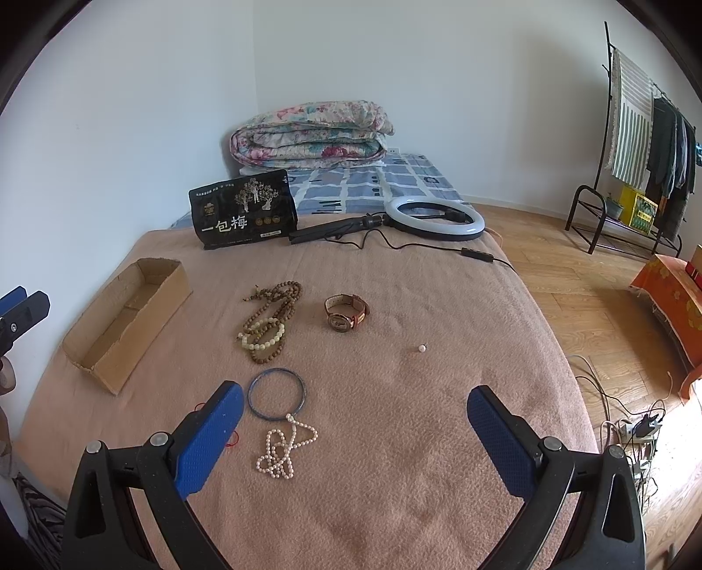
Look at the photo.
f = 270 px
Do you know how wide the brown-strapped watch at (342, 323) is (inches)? Probably around 2.3 inches.
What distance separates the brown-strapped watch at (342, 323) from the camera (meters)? Its depth is about 0.359 meters.
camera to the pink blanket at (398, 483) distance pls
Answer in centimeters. Approximately 21.3 centimeters.
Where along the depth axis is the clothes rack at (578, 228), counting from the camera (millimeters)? Looks like 1406 millimeters.
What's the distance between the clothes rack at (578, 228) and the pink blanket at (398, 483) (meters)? Around 2.133 meters.
